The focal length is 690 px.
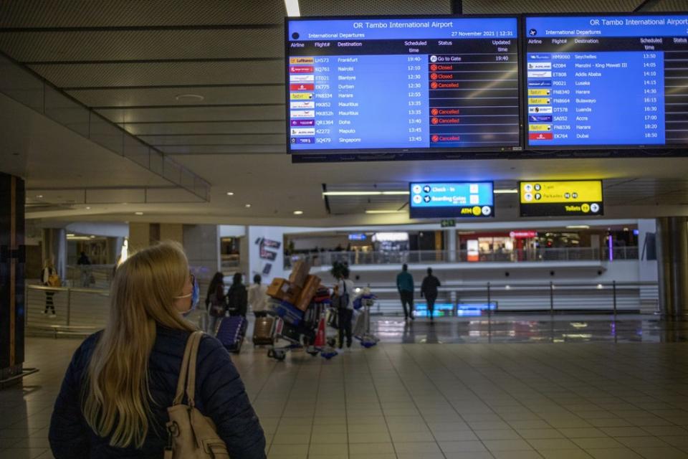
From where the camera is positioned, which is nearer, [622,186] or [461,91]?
[461,91]

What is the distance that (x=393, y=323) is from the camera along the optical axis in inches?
757

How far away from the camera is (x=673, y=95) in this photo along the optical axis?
5184 mm

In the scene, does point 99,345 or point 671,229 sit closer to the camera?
point 99,345

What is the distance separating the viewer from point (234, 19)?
16.7 ft

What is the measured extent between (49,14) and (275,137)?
4498mm

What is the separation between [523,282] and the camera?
3938 cm

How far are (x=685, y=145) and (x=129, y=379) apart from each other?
4649 millimetres

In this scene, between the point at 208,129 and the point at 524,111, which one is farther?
the point at 208,129

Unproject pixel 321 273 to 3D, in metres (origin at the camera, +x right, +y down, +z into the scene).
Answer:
(-1.27, 2.47, 38.66)

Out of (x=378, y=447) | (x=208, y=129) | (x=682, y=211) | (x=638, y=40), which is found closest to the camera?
(x=638, y=40)

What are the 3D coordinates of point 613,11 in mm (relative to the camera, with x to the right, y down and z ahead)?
(2089, -1690, 5340)

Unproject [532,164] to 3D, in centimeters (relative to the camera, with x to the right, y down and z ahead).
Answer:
(294, -101, 1078)

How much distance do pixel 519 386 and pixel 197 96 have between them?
5.45 m

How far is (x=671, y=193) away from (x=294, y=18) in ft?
46.9

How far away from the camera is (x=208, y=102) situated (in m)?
7.38

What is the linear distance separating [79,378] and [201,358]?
43 cm

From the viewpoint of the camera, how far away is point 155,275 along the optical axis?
2164 mm

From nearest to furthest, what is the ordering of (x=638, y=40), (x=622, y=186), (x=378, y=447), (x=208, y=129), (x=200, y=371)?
(x=200, y=371), (x=638, y=40), (x=378, y=447), (x=208, y=129), (x=622, y=186)

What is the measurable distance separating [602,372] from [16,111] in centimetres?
828

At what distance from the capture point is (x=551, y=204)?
1121 cm

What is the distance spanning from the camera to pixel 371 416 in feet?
24.3

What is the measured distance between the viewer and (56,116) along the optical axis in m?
6.44
